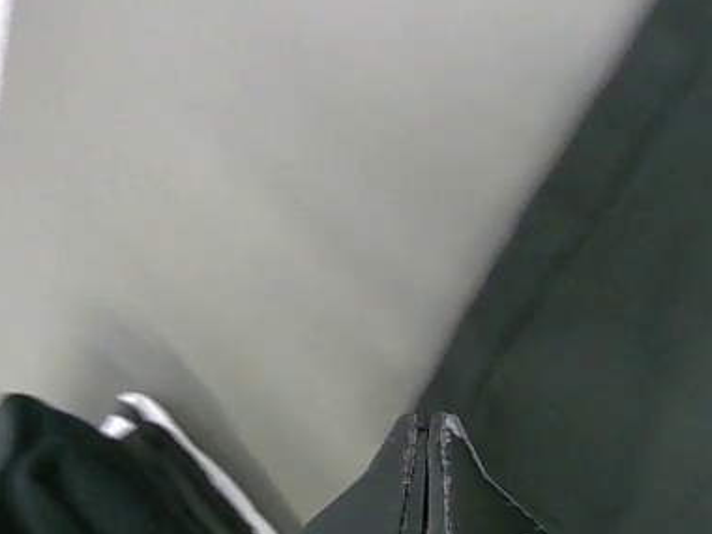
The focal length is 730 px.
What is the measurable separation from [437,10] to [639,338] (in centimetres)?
8.3

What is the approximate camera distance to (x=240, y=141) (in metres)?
0.21

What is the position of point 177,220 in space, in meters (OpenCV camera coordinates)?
(-0.055, -0.014, 0.235)

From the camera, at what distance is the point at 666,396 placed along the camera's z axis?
151mm

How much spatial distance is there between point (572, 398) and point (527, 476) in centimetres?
2.6

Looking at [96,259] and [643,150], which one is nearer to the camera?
[643,150]

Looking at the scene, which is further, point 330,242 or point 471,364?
point 330,242

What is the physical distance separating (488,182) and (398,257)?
0.03 metres

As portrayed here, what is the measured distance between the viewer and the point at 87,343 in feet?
0.94

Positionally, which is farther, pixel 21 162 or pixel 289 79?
pixel 21 162

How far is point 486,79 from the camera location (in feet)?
0.53

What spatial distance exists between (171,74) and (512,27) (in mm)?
106

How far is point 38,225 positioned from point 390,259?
157 millimetres

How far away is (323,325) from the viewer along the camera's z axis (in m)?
0.21

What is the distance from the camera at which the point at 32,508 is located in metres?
0.20

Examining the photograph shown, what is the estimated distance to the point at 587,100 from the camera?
0.15 meters

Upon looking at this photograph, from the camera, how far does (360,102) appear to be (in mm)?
182

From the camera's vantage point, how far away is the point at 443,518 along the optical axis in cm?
8.9

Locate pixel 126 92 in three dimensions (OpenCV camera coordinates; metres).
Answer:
(-0.068, -0.052, 0.233)

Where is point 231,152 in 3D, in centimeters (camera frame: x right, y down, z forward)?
(-3.4, -3.2, 21.3)

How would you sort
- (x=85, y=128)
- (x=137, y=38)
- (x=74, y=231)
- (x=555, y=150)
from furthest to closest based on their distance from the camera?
(x=74, y=231), (x=85, y=128), (x=137, y=38), (x=555, y=150)

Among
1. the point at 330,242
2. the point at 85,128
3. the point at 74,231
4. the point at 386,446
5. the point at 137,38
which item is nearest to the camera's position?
the point at 386,446

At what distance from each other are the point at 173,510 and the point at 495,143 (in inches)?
5.60
